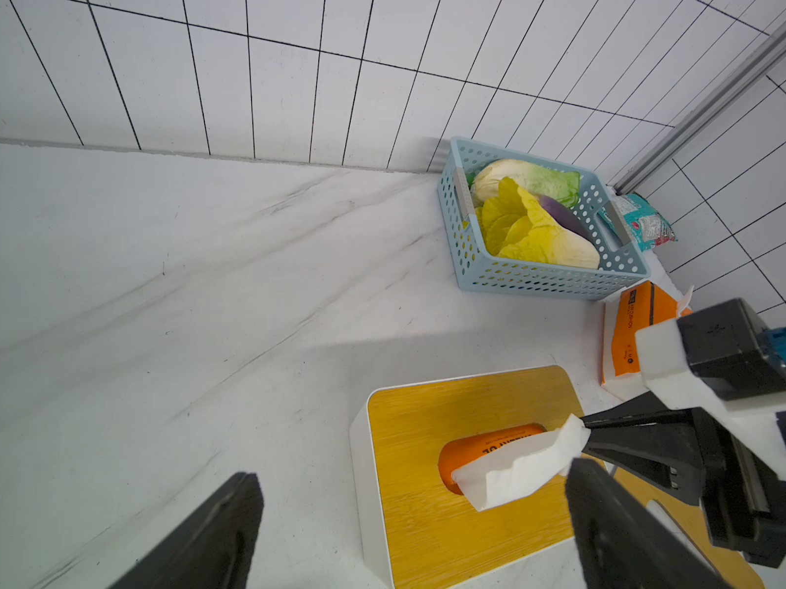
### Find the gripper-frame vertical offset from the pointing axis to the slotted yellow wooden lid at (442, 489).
down 14.1 centimeters

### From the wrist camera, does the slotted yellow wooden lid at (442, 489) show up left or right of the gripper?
right

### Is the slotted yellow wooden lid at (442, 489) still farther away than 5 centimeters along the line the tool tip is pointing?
yep

